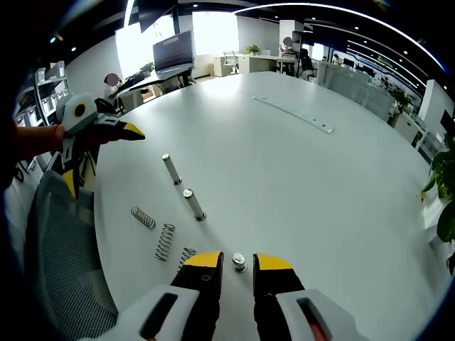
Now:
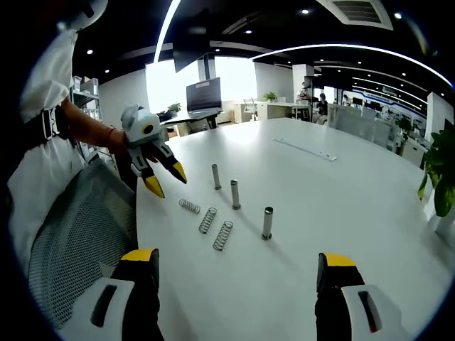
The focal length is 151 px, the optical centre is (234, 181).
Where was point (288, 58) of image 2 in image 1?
[275, 13]
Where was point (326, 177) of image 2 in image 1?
[323, 161]
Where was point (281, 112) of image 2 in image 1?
[264, 65]
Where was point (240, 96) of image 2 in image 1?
[220, 50]
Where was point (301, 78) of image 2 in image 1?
[289, 33]
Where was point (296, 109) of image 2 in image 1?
[281, 63]
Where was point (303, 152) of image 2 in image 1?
[292, 118]
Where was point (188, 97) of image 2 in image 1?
[155, 56]
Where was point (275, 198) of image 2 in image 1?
[254, 199]
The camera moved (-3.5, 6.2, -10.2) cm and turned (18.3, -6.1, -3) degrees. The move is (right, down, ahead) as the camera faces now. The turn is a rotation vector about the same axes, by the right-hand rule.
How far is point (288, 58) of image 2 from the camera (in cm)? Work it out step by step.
In image 1: (275, 13)
Lens distortion: too large to triangulate
Depth ≈ 403.7 cm
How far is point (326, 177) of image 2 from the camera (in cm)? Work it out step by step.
In image 1: (323, 161)
Lens distortion: too large to triangulate
Depth ≈ 34.9 cm
